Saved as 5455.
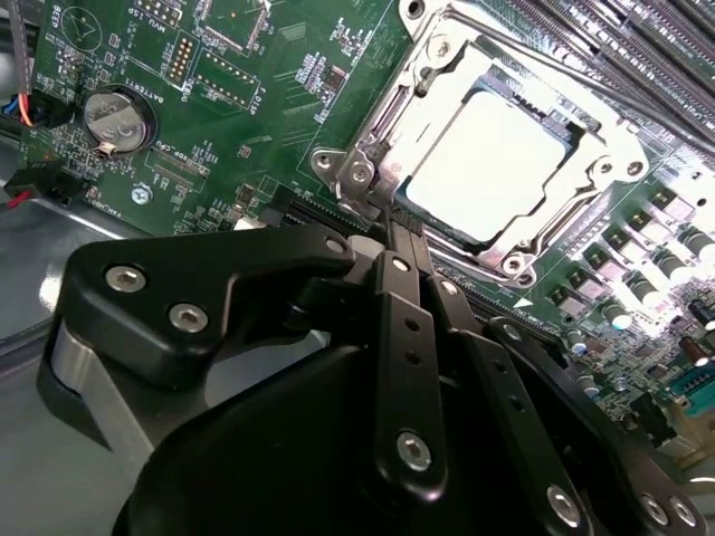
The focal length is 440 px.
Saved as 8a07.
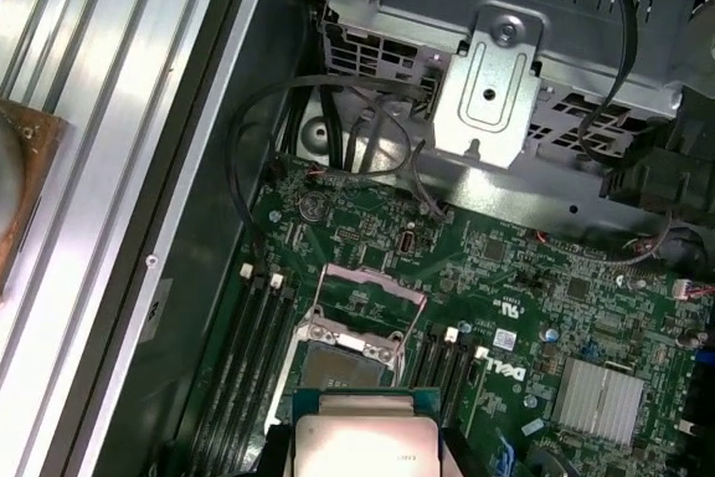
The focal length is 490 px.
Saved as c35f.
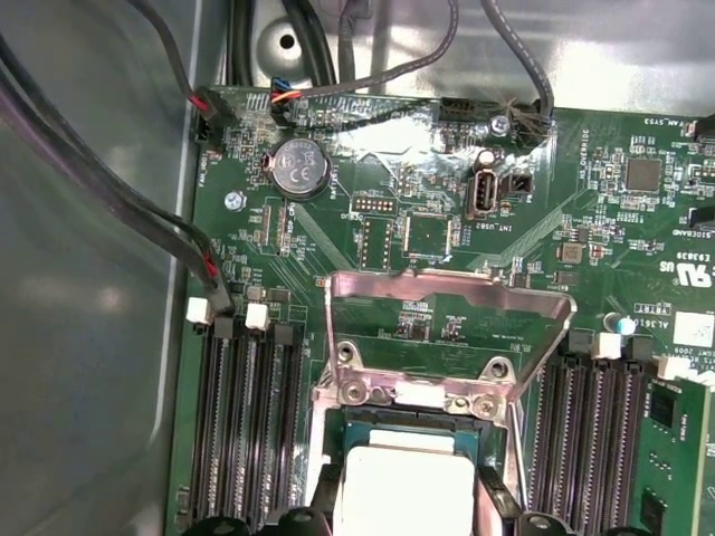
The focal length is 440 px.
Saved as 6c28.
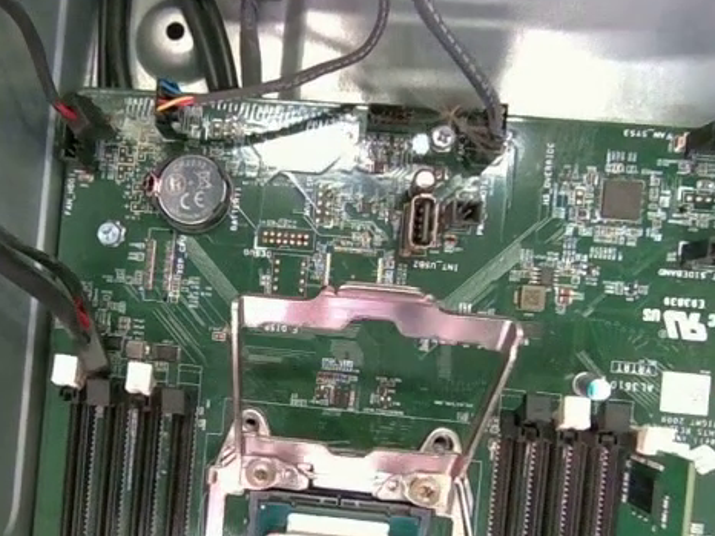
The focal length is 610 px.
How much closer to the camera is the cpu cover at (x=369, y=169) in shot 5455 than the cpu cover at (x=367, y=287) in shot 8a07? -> 178 mm
